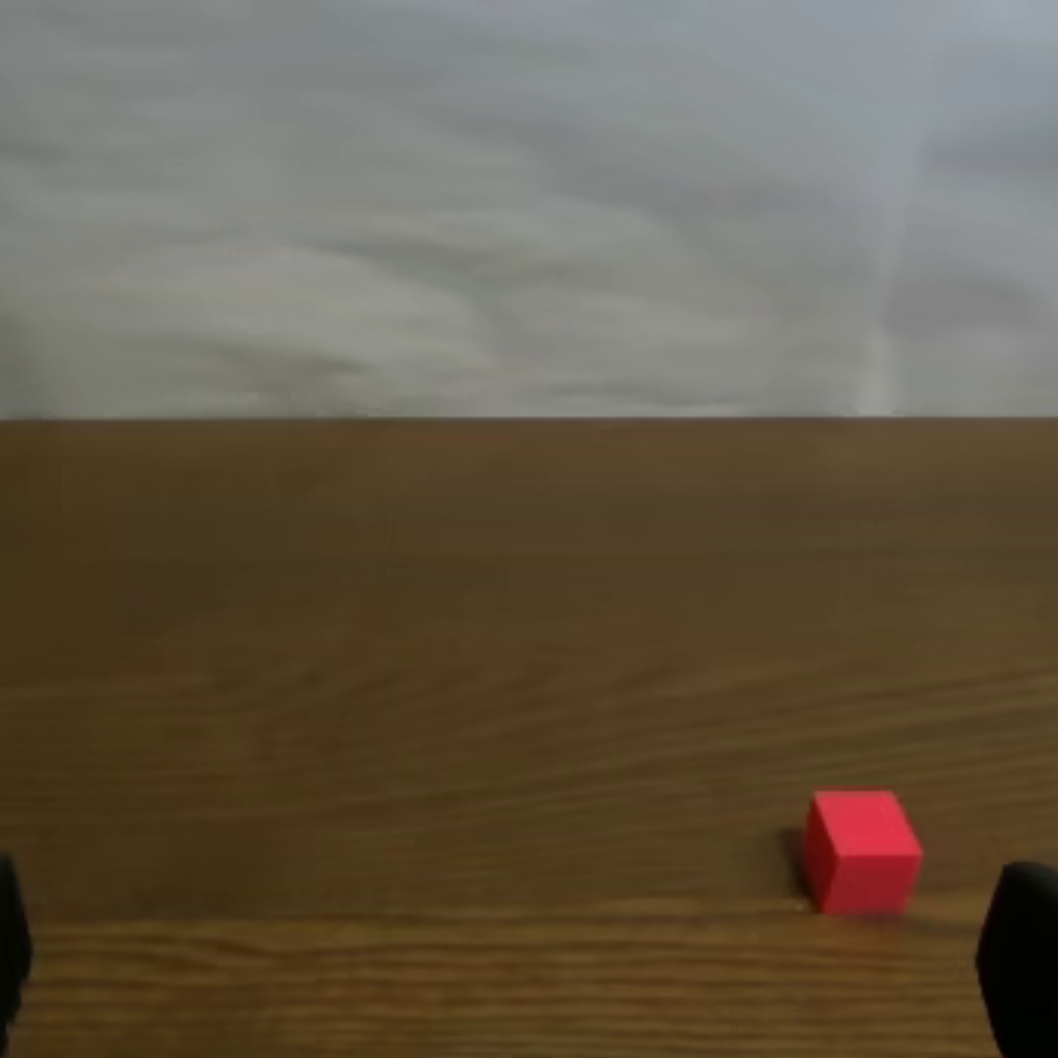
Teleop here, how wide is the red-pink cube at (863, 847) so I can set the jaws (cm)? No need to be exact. about 3 cm
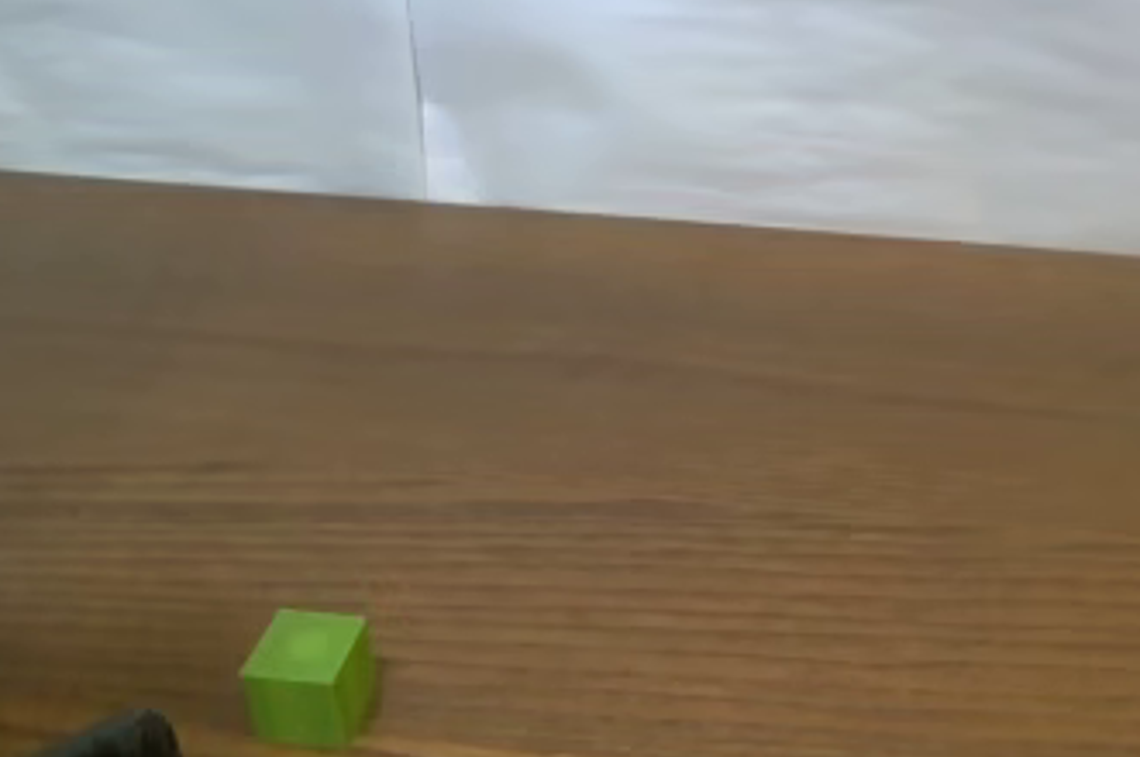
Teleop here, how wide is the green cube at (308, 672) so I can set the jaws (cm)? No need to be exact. about 3 cm
